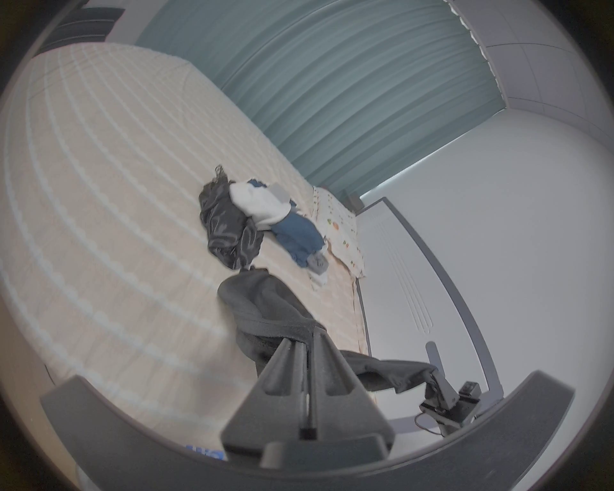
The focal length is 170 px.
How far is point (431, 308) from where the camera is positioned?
1.791 ft

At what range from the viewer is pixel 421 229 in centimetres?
86.2

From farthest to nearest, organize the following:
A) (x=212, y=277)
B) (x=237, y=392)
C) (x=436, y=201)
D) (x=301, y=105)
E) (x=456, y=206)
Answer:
(x=301, y=105) → (x=436, y=201) → (x=456, y=206) → (x=212, y=277) → (x=237, y=392)

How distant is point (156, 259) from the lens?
223mm

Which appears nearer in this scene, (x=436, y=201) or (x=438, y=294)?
(x=438, y=294)

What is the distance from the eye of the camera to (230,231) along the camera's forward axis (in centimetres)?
34.8

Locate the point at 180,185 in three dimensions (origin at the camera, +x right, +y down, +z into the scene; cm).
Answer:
(-30.0, -14.2, 32.5)

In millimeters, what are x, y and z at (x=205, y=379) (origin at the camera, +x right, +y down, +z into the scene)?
(-156, 208, 188)

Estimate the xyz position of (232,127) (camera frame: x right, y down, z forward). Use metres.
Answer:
(-0.384, -0.613, 0.707)

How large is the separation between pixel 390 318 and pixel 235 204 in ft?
2.43

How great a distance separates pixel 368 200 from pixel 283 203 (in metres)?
1.28

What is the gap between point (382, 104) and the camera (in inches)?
43.33

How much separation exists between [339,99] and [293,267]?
1.48 metres

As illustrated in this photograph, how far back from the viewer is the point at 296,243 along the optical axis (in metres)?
0.53

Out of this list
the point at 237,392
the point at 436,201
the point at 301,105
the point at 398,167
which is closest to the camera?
the point at 237,392

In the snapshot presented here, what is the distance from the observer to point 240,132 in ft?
2.49

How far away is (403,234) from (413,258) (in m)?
0.21

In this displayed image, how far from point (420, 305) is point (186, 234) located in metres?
0.83

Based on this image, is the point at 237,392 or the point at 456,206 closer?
the point at 237,392

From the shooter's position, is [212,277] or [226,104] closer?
[212,277]

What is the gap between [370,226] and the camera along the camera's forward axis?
1.19 metres

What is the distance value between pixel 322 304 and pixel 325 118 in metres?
1.49

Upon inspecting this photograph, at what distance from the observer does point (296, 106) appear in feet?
3.88
